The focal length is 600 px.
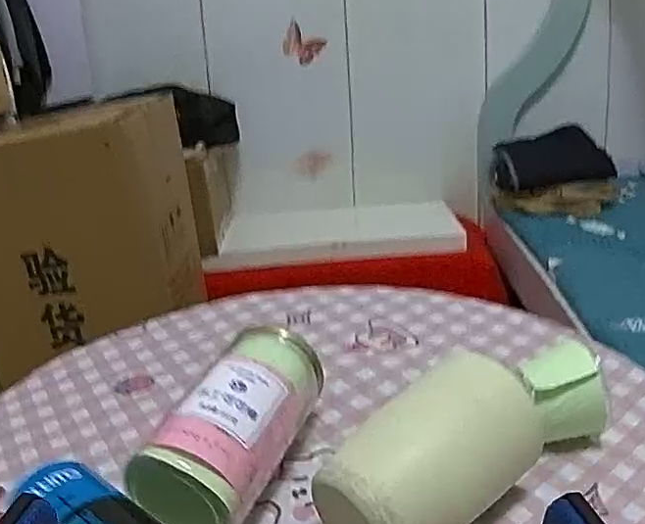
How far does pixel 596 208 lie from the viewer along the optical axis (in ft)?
4.881

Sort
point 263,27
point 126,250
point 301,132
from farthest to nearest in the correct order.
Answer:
1. point 301,132
2. point 263,27
3. point 126,250

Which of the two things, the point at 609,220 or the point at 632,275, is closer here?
the point at 632,275

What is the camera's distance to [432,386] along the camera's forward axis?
11.45 inches

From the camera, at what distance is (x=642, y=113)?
65.29 inches

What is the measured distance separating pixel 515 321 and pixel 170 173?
885 millimetres

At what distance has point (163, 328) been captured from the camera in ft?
1.734

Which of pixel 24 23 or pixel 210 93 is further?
pixel 210 93

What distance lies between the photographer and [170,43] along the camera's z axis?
62.96 inches

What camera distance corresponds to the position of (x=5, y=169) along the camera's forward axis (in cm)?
100.0

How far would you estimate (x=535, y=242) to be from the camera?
1.368 metres

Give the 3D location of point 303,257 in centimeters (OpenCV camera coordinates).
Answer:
(-4.7, -1.3, 150.4)

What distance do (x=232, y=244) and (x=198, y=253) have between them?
0.181m

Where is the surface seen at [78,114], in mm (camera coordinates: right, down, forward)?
(-502, -319, 1164)

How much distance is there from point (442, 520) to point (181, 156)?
1174mm

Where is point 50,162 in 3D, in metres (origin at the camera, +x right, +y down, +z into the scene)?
(-0.483, -0.189, 0.996)

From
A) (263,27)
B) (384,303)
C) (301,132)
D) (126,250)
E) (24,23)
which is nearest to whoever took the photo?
(384,303)

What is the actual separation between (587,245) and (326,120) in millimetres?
802

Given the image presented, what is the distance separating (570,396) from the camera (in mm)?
317

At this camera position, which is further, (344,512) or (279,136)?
(279,136)

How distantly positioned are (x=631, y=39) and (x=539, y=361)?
1652 millimetres

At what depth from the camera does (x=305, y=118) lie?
170.0 centimetres

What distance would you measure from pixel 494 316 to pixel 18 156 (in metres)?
0.886
